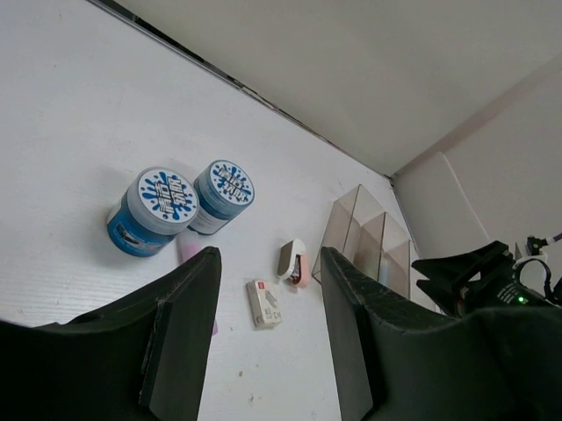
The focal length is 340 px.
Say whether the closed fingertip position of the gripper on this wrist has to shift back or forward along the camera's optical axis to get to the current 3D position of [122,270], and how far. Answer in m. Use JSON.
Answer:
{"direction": "forward", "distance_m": 0.169}

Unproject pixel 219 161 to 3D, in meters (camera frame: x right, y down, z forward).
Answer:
(-0.071, -0.060, 0.386)

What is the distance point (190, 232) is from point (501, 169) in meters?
0.771

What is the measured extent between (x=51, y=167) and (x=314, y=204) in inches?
16.09

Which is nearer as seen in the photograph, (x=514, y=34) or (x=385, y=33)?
(x=385, y=33)

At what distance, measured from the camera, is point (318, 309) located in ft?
1.599

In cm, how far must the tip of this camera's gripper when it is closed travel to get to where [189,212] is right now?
18.8

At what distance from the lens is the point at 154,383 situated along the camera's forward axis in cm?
7.4

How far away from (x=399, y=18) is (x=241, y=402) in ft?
2.165

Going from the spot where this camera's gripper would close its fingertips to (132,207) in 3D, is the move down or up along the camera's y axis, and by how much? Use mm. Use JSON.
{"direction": "up", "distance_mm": 23}

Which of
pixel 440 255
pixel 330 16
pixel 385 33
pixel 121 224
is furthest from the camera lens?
pixel 440 255

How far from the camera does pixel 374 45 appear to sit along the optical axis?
25.72 inches

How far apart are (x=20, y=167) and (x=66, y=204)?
0.158 ft

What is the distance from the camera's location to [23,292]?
0.257 m

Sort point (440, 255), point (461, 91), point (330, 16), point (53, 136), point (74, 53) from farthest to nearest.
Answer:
point (440, 255) > point (461, 91) > point (330, 16) > point (74, 53) > point (53, 136)

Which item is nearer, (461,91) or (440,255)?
(461,91)

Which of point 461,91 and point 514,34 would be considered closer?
point 514,34

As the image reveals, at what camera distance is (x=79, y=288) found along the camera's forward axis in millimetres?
285

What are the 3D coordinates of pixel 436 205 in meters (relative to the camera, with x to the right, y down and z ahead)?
(0.412, -0.026, 0.918)

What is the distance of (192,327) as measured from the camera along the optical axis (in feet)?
0.339

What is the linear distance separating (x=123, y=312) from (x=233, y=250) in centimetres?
35.3

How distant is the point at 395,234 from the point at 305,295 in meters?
0.292

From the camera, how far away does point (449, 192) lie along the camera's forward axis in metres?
0.900

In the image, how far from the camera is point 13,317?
0.246 metres

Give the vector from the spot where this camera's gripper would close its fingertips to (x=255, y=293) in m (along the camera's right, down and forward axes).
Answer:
(-0.027, 0.075, 0.254)

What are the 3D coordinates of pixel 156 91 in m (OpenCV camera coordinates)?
(-0.176, -0.173, 0.476)

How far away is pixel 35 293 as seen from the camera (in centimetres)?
26.2
